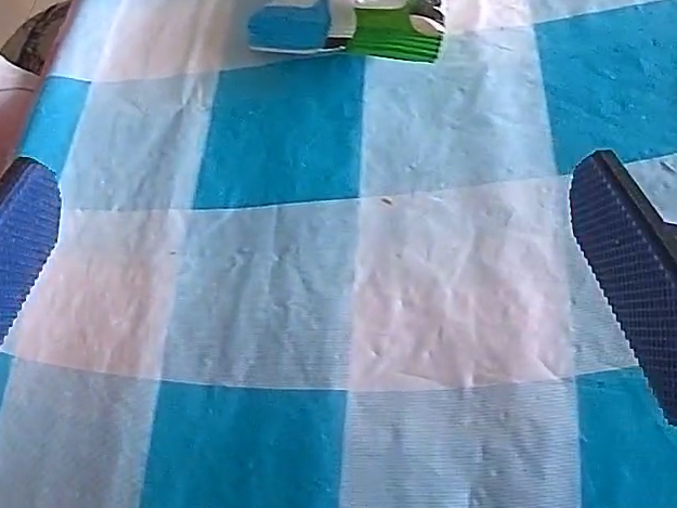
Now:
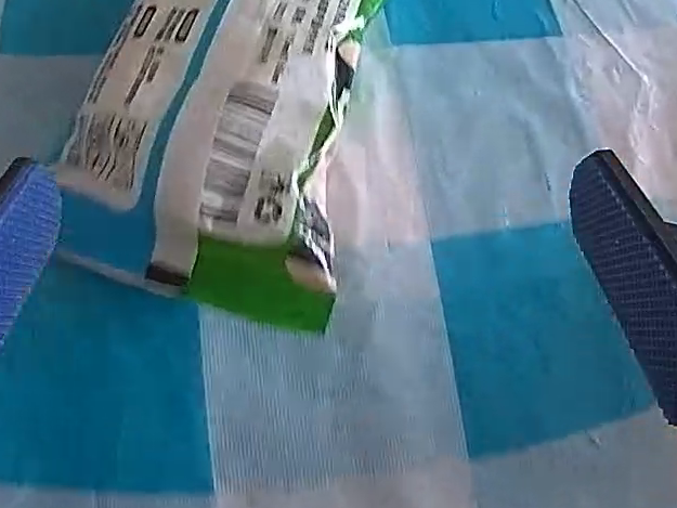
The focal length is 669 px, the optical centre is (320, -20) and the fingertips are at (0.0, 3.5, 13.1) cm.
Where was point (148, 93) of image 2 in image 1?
out of view
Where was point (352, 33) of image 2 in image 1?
out of view
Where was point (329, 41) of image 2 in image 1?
out of view
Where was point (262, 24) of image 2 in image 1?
out of view
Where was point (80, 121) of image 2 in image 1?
out of view
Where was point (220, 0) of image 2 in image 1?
out of view
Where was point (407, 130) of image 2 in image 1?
out of view
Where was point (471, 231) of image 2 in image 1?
[565, 16]
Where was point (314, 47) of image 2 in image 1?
out of view
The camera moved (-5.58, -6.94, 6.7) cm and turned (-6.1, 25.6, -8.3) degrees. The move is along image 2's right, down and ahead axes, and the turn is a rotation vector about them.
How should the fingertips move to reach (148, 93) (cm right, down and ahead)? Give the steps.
Match in image 1: out of view, so can't triangulate
Depth by eye ≈ 14.3 cm
Right of the camera = (x - centre x) * depth / focal length = (148 - 320) * 14.3 / 669 = -3.7 cm
Down from the camera = (y - centre y) * depth / focal length = (93 - (-20)) * 14.3 / 669 = 2.4 cm
From the fingertips = (right, down, depth) - fingertips = (-3.7, 2.4, 14.3) - (0.0, 3.5, 13.1) = (-3.7, -1.1, 1.2) cm
Between the fingers? maybe
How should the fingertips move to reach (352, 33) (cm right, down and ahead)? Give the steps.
Match in image 1: out of view, so can't triangulate
Depth by eye ≈ 15.9 cm
Right of the camera = (x - centre x) * depth / focal length = (352 - 320) * 15.9 / 669 = 0.8 cm
Down from the camera = (y - centre y) * depth / focal length = (33 - (-20)) * 15.9 / 669 = 1.3 cm
From the fingertips = (right, down, depth) - fingertips = (0.8, 1.3, 15.9) - (0.0, 3.5, 13.1) = (0.8, -2.2, 2.8) cm
Between the fingers? no
